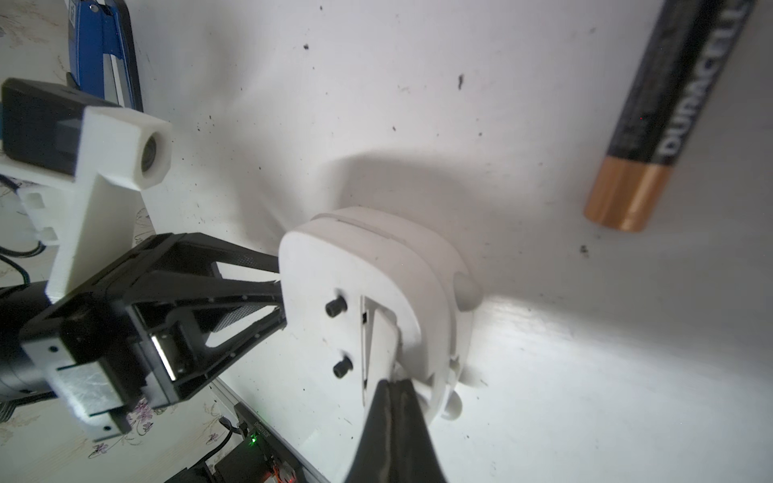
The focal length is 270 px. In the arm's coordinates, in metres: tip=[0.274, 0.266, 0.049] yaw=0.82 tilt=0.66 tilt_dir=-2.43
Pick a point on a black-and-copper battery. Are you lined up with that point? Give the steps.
Black-and-copper battery: pixel (699, 27)
Spot straight below the gripper: (450, 323)
Gap right in the picture: about 0.049 m
Gap up in the picture: about 0.099 m
Picture right, in the arm's axes = (cos(yaw), sin(yaw)) = (cos(0.82), sin(0.82)) = (0.682, 0.731)
Picture up, in the arm's axes = (-sin(yaw), cos(yaw)) = (-0.731, 0.682)
Move = gap right * picture right + gap up * picture up = 0.049 * (0.682, 0.731) + 0.099 * (-0.731, 0.682) = (-0.039, 0.103) m
Goal = tip + move = (0.274, 0.266) + (-0.039, 0.103) = (0.235, 0.369) m
Length of the move = sqrt((-0.039)^2 + 0.103^2) = 0.110 m
Lined up (within 0.02 m)? 0.110 >= 0.02, so no
